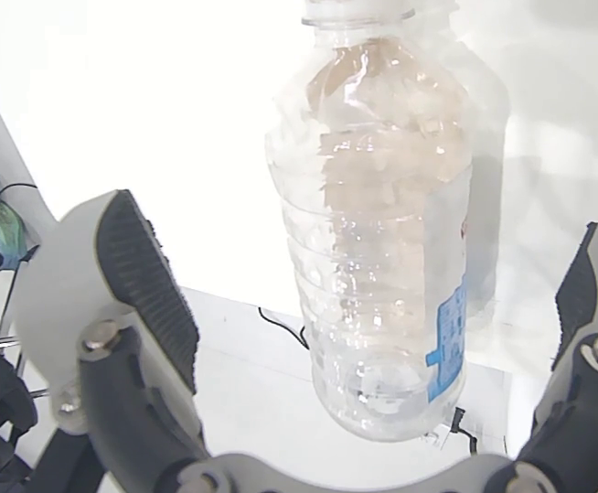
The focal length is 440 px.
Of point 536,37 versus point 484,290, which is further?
point 484,290

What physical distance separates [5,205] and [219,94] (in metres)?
1.87

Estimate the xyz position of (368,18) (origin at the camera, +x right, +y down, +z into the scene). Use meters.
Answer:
(0.017, -0.059, 0.107)

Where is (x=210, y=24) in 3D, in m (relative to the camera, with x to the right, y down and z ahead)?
(-0.037, -0.091, 0.178)

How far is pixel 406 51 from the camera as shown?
0.442 feet

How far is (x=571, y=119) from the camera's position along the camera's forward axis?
0.423 feet

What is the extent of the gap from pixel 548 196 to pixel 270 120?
0.12m

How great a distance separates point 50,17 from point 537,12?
0.23 meters

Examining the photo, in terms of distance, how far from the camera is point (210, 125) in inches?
8.33

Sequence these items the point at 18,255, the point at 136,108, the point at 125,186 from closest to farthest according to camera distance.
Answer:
the point at 136,108, the point at 125,186, the point at 18,255

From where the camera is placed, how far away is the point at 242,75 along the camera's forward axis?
18.5 cm

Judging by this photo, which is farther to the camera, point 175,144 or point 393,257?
point 175,144

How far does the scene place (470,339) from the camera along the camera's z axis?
209 millimetres

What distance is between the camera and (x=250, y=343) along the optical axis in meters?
1.53

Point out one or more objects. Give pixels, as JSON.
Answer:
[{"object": "clear plastic bottle", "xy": [382, 175]}]

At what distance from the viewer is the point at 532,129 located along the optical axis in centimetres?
13.7

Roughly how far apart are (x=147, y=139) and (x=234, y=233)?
2.66 inches

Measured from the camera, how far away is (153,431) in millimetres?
76
